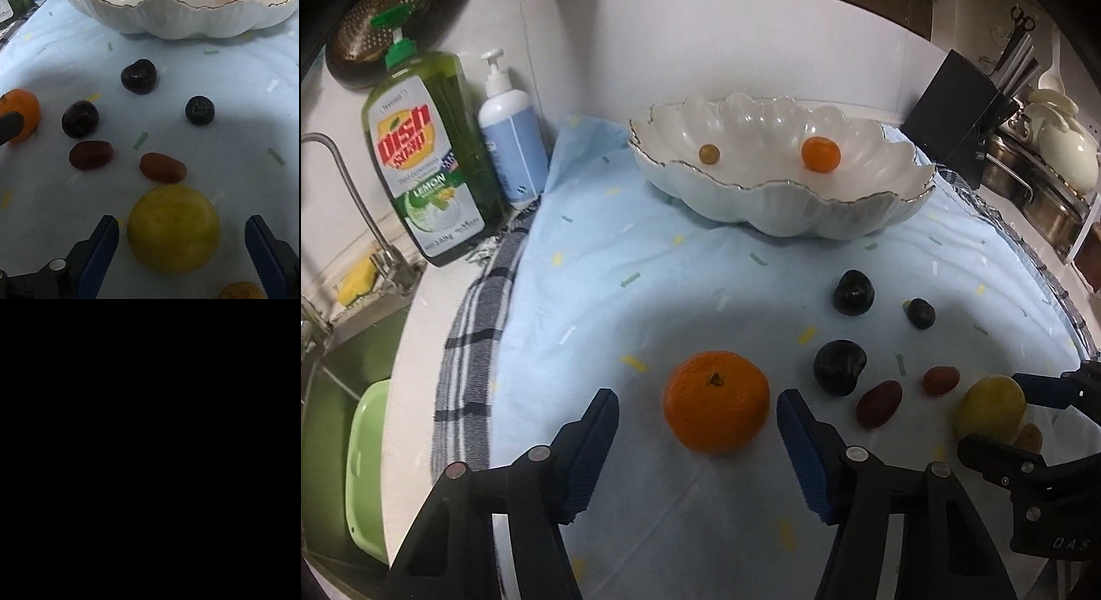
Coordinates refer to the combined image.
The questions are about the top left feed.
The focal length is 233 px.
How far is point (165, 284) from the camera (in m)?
0.120
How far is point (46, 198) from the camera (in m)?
0.144
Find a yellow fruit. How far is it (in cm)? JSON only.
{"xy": [174, 228], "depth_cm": 9.3}
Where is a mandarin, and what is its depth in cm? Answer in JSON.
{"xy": [26, 103], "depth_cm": 15.4}
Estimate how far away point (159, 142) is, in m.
0.163
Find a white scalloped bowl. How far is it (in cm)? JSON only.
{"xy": [178, 17], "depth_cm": 15.2}
